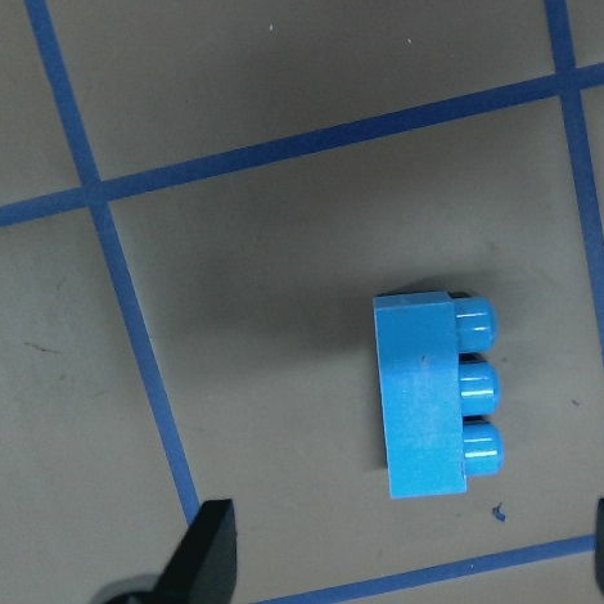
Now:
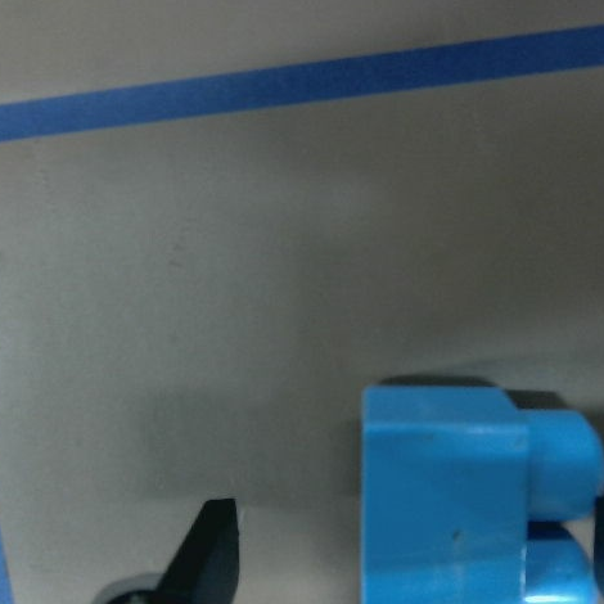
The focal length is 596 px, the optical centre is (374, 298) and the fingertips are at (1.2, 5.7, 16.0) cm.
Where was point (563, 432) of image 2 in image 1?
[473, 304]
